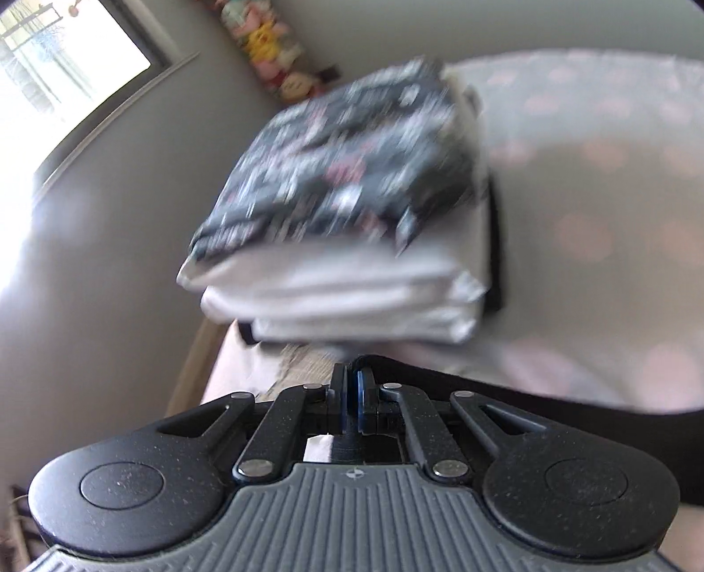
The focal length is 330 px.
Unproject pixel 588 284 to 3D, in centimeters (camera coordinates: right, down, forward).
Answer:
(24.3, -0.2, 27.5)

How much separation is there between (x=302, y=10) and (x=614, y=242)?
174.7cm

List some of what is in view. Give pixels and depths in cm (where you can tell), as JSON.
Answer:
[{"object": "dark folded garment", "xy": [349, 162], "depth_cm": 18.7}, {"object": "black cuff", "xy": [375, 364]}]

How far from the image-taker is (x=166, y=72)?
1.03 metres

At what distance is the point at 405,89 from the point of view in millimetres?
249

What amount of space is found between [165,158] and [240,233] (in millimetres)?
1210

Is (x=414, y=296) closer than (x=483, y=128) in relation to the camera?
Yes

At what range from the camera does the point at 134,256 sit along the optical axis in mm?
1007

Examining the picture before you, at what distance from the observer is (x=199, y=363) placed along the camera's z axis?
1.20 meters

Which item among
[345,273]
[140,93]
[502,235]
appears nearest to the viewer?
[345,273]

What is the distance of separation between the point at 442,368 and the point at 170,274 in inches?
45.86

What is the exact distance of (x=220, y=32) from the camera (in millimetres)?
1204

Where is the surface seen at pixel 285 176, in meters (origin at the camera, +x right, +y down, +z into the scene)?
(-0.044, -0.073, 0.208)

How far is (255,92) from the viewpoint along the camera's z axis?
4.811 feet

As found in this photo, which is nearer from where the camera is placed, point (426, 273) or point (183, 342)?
point (426, 273)

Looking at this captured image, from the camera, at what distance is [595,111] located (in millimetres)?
395

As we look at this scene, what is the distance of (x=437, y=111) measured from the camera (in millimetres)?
208

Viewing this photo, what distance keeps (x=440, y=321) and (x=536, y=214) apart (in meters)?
0.24
